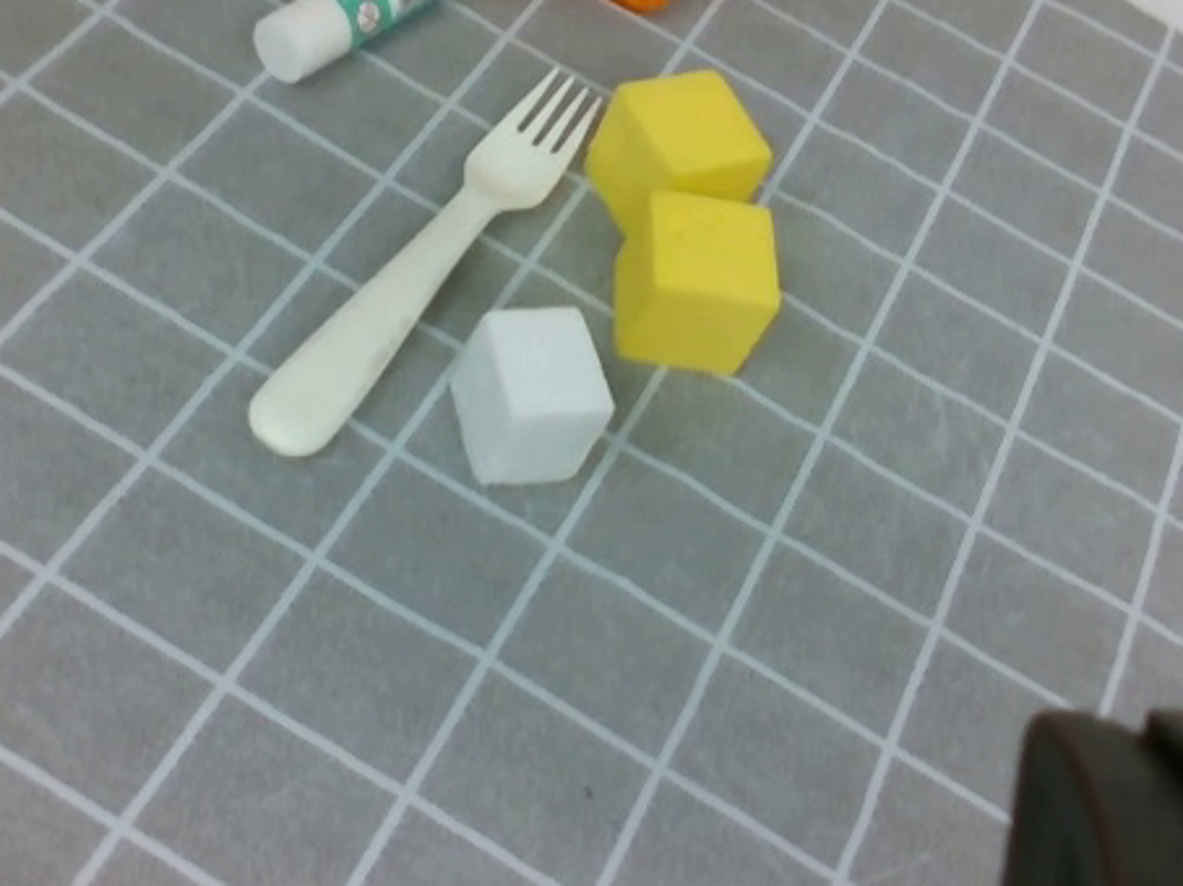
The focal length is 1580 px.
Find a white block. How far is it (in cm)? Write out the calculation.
Location: (535, 397)
Edges: (513, 310), (551, 481)
Size in the image = √((551 - 513)² + (481 - 310)²) = 175 px
True size ≈ 4.5 cm
Distance from the camera = focal length × true size / size in the image = 1580 × 4.5 / 175 = 40.6 cm
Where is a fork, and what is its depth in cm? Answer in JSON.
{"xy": [313, 394], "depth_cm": 39.1}
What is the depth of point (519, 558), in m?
0.392
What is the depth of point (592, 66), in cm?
50.0
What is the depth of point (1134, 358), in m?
0.491
